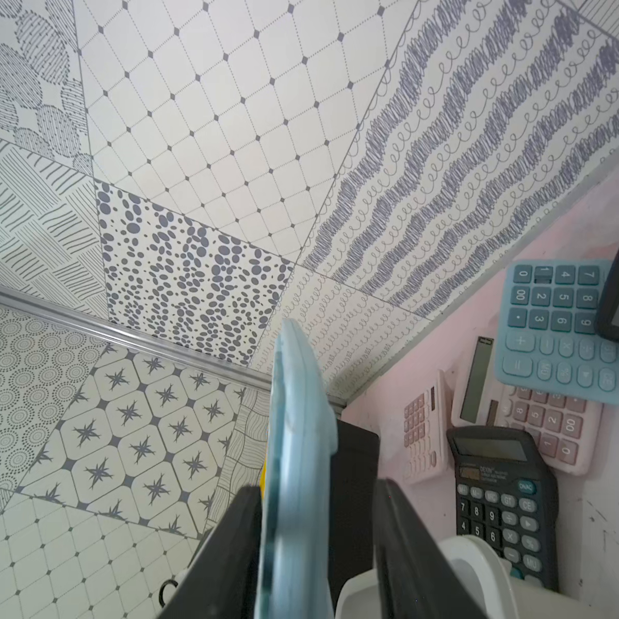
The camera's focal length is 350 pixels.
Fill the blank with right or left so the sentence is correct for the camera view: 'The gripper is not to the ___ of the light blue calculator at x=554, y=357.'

right

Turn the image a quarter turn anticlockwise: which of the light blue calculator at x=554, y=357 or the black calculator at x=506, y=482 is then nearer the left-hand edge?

the light blue calculator

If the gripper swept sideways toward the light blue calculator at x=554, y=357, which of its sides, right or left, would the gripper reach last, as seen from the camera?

right

